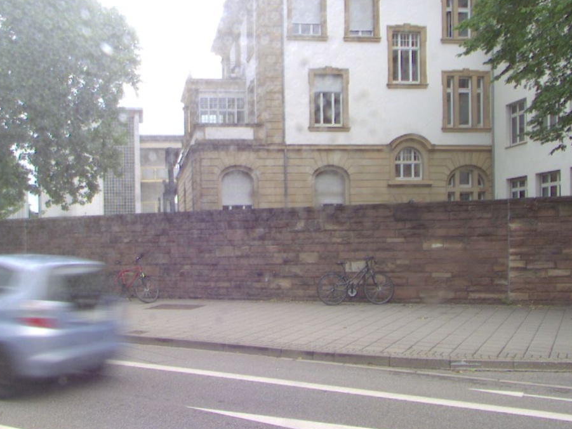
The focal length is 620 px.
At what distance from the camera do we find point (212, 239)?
635 inches

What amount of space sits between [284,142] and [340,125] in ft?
23.8

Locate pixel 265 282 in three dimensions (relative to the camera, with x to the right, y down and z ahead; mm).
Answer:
(-532, 1651, 15694)

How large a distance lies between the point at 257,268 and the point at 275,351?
6453mm

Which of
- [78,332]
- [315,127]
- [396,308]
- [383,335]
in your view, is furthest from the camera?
[315,127]

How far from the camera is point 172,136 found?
59.3 metres

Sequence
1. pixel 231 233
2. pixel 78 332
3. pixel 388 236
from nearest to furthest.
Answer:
pixel 78 332, pixel 388 236, pixel 231 233

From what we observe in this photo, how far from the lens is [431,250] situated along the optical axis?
48.2 ft

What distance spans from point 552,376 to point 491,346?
1.31 m

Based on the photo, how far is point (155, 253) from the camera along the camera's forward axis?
1660 centimetres

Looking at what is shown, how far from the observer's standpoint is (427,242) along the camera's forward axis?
14706 millimetres

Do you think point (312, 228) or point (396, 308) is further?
point (312, 228)

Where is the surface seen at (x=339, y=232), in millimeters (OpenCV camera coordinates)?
(1252, 417, 15230)

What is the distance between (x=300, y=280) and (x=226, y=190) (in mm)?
15966

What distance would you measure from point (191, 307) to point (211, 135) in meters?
17.0

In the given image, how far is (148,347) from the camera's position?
6.86 meters

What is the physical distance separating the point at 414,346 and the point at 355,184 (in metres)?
22.6

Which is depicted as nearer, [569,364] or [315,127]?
[569,364]

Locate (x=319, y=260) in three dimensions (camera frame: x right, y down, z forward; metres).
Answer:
(0.79, 1.08, 15.33)

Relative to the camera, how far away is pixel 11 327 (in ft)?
19.9

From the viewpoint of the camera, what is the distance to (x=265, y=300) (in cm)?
1566

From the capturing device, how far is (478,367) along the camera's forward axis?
8.52 metres

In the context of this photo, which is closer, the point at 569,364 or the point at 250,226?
the point at 569,364
